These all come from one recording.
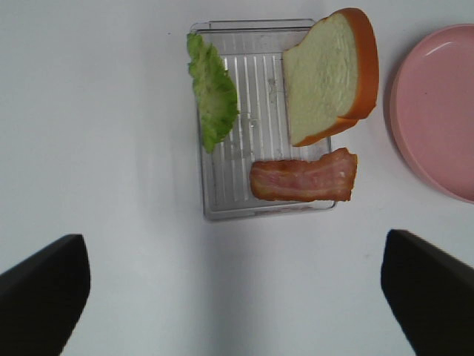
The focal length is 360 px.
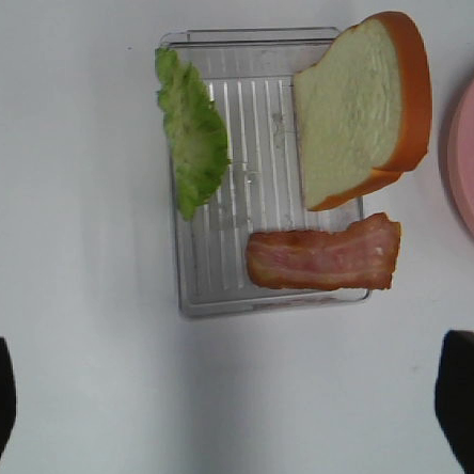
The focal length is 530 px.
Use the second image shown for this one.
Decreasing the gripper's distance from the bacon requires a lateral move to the right.
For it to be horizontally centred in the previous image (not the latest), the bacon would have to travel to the left.
